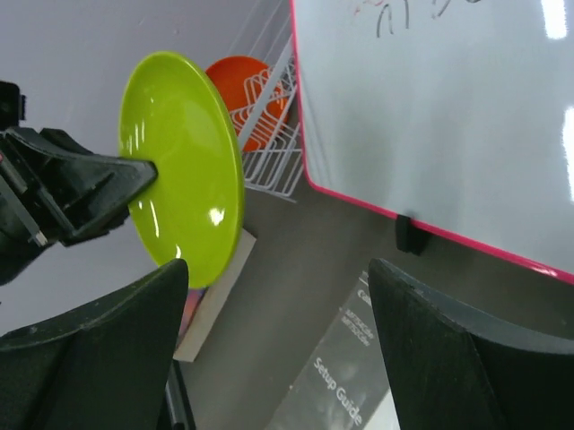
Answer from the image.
the lime green plate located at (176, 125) distance (gripper tips): 140 millimetres
